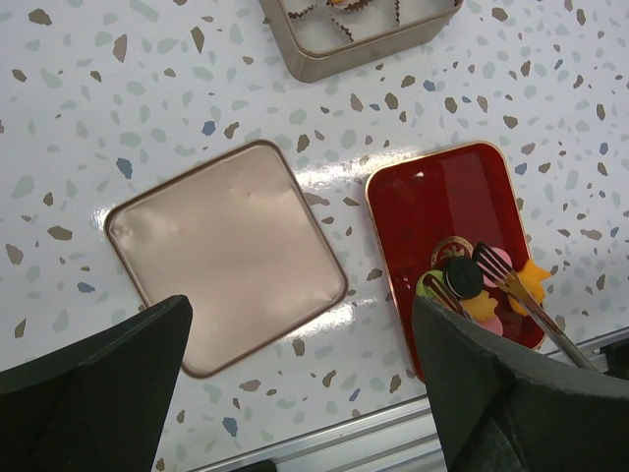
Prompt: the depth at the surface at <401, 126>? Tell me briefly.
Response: The camera is separated from the surface at <401, 126> by 42.0cm.

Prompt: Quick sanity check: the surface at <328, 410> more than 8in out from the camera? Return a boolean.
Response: true

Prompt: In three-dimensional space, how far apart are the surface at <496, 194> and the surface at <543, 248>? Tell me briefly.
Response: The 3D distance between the surface at <496, 194> and the surface at <543, 248> comes to 9.1cm.

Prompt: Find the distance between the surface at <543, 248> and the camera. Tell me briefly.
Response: The surface at <543, 248> appears at a camera distance of 45.1cm.

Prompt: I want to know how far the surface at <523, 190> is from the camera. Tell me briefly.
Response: The camera is separated from the surface at <523, 190> by 44.7cm.

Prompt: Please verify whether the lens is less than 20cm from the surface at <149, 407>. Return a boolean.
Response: true

